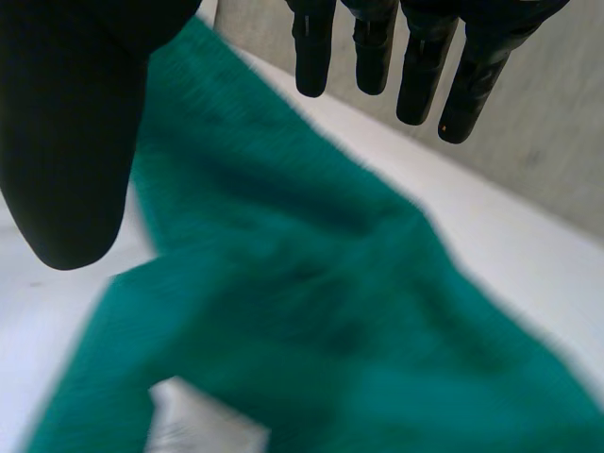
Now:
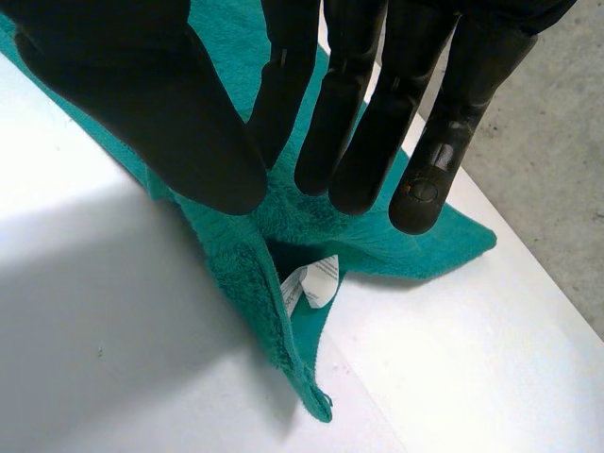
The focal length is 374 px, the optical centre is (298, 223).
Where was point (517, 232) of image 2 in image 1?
[601, 242]
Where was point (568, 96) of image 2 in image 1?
[597, 108]
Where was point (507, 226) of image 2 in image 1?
[587, 240]
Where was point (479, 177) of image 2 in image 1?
[539, 203]
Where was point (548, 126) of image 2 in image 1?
[589, 139]
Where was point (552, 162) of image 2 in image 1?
out of view
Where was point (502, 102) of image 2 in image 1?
[533, 132]
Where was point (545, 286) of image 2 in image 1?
out of view
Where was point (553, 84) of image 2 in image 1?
[576, 102]
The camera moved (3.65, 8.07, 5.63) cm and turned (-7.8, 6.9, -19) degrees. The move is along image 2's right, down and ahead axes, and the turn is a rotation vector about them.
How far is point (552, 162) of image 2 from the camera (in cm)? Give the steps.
In image 1: out of view, so can't triangulate
Depth by eye ≈ 57.3 cm
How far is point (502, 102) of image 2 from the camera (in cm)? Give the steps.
In image 1: (533, 132)
Lens distortion: small
Without the rotation = (533, 132) rotated by (7.8, -6.9, 19) degrees = (504, 158)
Parallax in y = 158 - 102 = 56 px
Pixels from centre = 158 - 223 = -65 px
Depth = (focal length * move down - pixels from centre * move ahead) / parallax = (374 * 8.07 - (-65) * 5.63) / 56 = (3018.18 - (-365.95)) / 56 = 3384.13 / 56 = 60.4 cm
